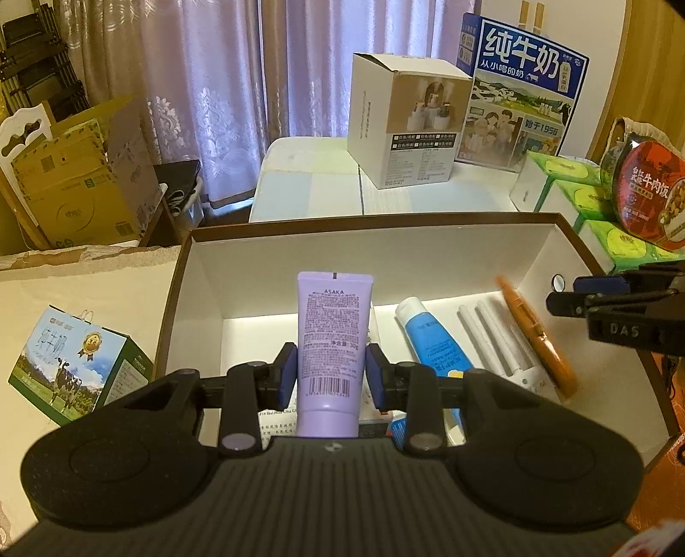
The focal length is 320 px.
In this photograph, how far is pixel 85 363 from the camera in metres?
0.41

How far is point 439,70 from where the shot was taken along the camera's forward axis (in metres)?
0.35

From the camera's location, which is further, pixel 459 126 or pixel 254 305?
pixel 459 126

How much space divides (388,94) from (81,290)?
0.85 meters

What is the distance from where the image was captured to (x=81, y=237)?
79.0 cm

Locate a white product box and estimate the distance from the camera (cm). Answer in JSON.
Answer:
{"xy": [406, 128], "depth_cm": 39.7}

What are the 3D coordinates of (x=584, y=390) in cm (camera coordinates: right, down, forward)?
(24.4, 11.5, 22.3)

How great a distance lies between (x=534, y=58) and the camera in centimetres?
36.0

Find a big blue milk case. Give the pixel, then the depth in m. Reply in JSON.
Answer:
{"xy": [522, 90], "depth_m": 0.410}

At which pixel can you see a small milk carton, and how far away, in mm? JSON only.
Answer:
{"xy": [72, 363], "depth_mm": 402}

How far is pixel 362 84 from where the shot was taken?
0.41m

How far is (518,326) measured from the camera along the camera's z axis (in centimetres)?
29.2

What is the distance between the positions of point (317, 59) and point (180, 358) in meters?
1.33

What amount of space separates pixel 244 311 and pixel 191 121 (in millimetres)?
1379

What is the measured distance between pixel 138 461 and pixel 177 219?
53.01 inches

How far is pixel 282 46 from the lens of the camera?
3.339 ft

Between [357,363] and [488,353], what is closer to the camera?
[357,363]

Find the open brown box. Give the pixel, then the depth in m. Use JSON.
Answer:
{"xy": [385, 225], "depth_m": 0.244}

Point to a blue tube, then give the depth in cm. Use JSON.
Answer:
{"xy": [431, 339], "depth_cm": 26.9}

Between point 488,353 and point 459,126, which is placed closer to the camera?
point 488,353

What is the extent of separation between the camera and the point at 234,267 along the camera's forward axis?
9.94 inches

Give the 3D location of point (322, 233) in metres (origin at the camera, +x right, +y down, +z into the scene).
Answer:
(-0.009, -0.029, 0.240)

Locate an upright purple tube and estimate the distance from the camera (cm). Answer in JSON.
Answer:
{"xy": [331, 326], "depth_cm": 16.0}
